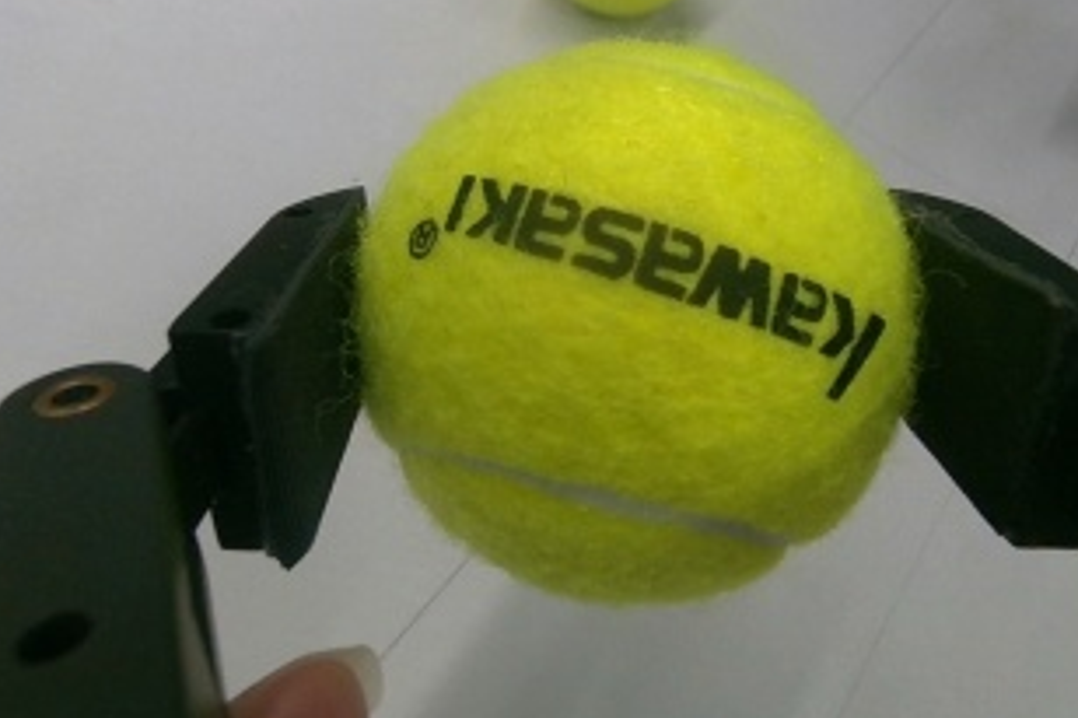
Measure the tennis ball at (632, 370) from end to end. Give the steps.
True span ~ 6.6 cm
Endpoints: (619, 602), (652, 42)
Span in pixels = sqrt((652 - 619)**2 + (602 - 42)**2) = 561 px
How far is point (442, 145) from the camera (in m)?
0.088
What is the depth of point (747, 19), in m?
0.320
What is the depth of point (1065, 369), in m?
0.076
